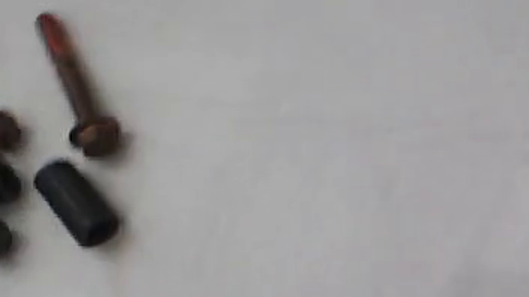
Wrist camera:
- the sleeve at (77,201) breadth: 1.8 centimetres
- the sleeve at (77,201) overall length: 3.7 centimetres
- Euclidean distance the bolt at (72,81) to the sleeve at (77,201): 5.2 centimetres
